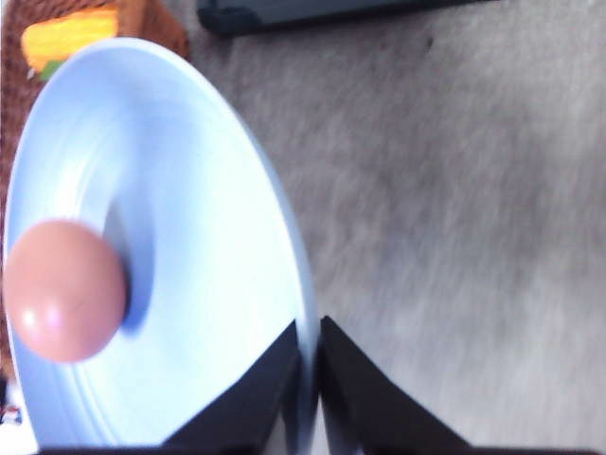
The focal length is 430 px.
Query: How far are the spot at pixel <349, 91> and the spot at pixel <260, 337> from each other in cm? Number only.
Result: 13.6
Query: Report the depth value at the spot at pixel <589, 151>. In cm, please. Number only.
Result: 15.4
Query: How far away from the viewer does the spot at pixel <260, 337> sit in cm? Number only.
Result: 13.7
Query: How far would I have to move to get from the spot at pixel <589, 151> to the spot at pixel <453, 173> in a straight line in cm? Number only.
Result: 4.9
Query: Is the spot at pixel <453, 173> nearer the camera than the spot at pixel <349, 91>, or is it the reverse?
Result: spot at pixel <453, 173>
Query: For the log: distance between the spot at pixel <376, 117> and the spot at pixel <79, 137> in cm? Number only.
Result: 13.3
